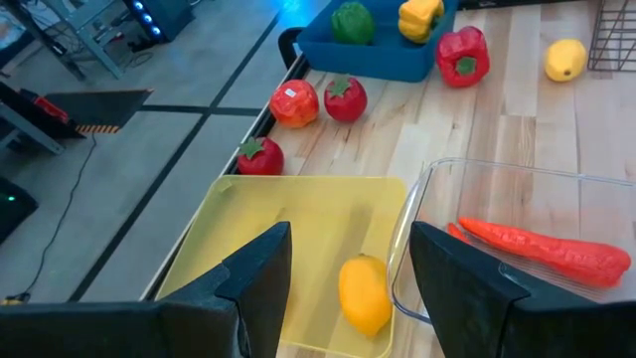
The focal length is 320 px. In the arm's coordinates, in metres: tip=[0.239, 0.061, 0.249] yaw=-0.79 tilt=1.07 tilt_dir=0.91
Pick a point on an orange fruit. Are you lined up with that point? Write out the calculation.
Orange fruit: pixel (363, 292)
Spot straight below the gripper: below the picture
Error right in the picture ≈ -0.022 m
Error up in the picture ≈ 0.063 m
Picture right, in the arm's axes = (cos(yaw), sin(yaw)) = (cos(-0.79), sin(-0.79)) = (0.704, -0.710)
Picture up, in the arm's axes = (-sin(yaw), cos(yaw)) = (0.710, 0.704)
Move = error right × picture right + error up × picture up = -0.022 × (0.704, -0.710) + 0.063 × (0.710, 0.704) = (0.029, 0.060) m
New position = tip + move = (0.239, 0.061) + (0.029, 0.060) = (0.268, 0.121) m
Length of the move = √(0.029² + 0.060²) = 0.067 m
Lined up (within 0.02 m)? 0.067 ≥ 0.02, so no
